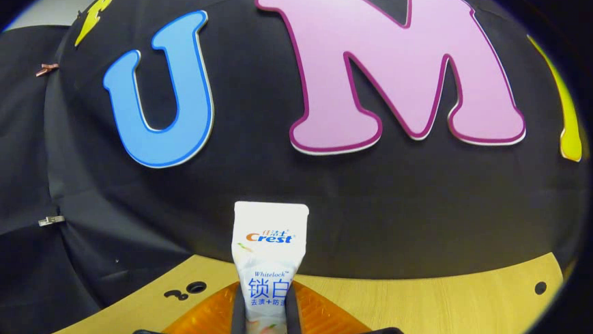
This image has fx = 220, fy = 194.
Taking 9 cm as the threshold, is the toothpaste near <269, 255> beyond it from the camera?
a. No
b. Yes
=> b
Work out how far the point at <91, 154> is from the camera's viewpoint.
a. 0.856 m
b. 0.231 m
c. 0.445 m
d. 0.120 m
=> c
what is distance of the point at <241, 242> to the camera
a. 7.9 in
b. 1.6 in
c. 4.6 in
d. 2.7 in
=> c
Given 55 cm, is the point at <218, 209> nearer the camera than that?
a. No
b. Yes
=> b
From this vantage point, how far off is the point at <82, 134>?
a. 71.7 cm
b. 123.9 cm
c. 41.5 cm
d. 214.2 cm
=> c
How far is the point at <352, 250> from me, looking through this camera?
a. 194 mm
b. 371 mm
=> b
